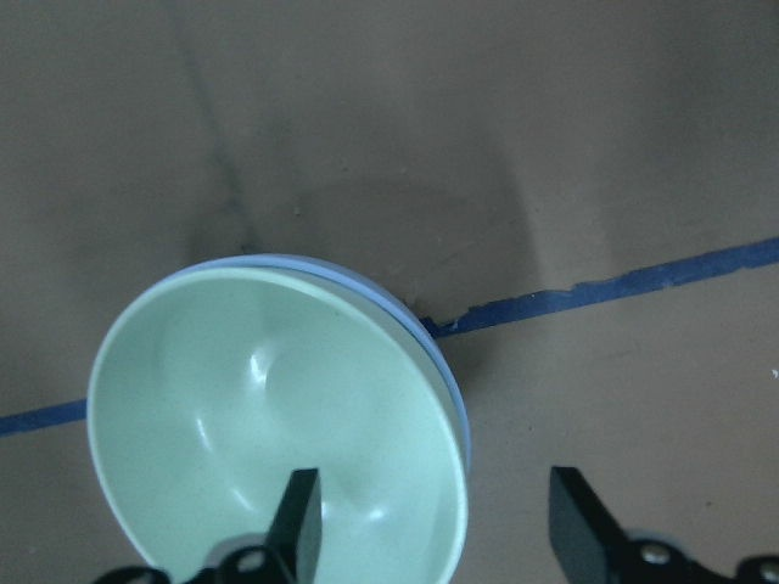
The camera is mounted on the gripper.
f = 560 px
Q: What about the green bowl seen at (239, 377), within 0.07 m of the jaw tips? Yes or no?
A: no
